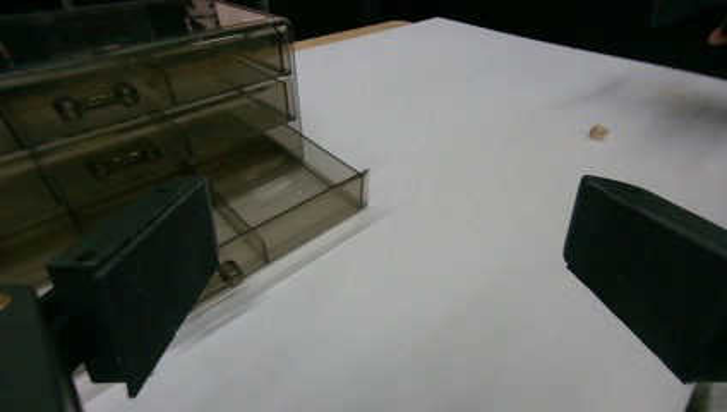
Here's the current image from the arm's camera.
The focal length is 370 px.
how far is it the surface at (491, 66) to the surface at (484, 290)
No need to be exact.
15 inches
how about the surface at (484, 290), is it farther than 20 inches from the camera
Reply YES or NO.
NO
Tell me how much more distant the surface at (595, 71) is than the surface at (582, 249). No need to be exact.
16 inches
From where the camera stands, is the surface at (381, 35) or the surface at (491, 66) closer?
the surface at (491, 66)
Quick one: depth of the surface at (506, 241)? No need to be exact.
9 inches
